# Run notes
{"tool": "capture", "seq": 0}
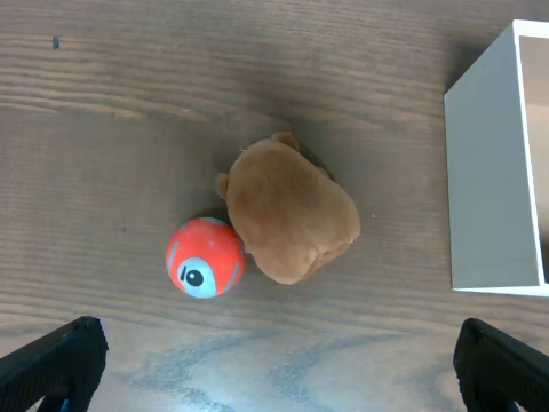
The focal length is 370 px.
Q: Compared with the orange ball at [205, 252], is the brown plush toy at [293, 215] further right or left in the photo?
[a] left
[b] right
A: [b]
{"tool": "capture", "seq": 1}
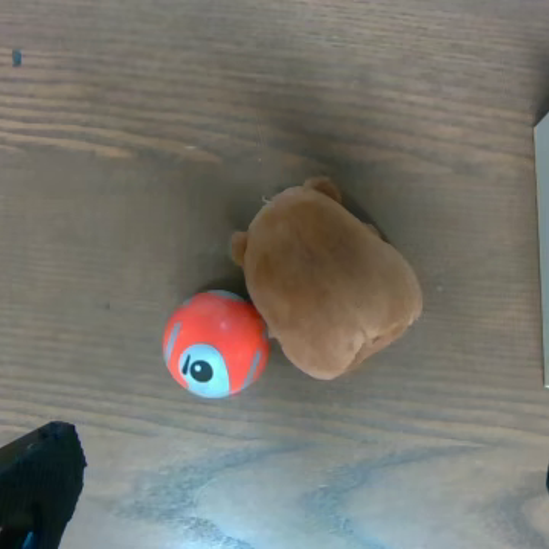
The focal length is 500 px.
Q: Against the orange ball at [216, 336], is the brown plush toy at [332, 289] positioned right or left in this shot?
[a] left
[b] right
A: [b]
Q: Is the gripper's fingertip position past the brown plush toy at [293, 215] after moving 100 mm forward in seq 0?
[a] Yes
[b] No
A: [b]
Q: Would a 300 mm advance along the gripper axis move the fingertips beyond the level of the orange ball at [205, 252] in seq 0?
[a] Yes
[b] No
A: [a]
